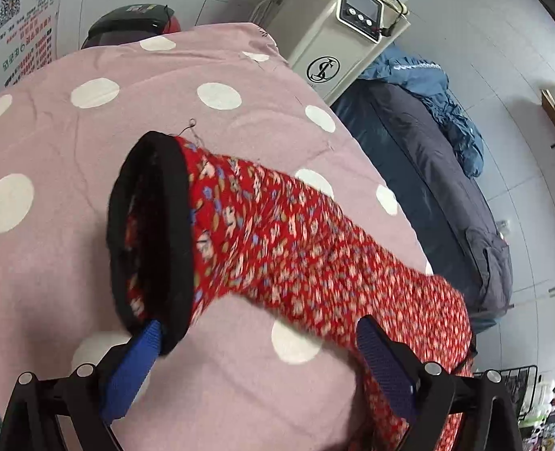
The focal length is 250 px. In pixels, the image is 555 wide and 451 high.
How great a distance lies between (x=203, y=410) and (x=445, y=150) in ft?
4.153

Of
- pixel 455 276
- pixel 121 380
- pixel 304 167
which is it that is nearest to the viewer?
pixel 121 380

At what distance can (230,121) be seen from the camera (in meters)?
0.300

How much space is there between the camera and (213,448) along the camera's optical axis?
0.148 meters

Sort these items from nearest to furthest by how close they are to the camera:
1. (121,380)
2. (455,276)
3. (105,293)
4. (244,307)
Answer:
(121,380)
(105,293)
(244,307)
(455,276)

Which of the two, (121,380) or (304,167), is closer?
(121,380)

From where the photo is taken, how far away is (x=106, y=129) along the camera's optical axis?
0.211 metres

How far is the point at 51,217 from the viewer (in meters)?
0.154

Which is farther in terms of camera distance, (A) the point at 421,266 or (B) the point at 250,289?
(A) the point at 421,266

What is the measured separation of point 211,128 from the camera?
280mm

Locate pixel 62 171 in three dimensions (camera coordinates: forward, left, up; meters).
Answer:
(0.172, 0.206, 0.060)

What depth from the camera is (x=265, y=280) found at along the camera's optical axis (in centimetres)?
22.5

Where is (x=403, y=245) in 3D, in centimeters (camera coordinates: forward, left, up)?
(39.8, -22.2, -3.1)

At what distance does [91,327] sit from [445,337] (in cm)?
46.7

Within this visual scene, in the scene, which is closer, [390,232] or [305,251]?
[305,251]

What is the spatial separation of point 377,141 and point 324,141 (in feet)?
2.372

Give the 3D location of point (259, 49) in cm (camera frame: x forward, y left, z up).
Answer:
(41.2, 2.8, 35.9)

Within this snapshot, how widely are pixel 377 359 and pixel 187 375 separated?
0.514 ft

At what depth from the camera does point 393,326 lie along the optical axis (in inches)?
10.36

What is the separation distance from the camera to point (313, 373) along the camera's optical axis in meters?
0.228

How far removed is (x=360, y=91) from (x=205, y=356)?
1.191m

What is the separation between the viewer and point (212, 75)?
323mm

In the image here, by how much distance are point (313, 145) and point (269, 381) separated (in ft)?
1.045
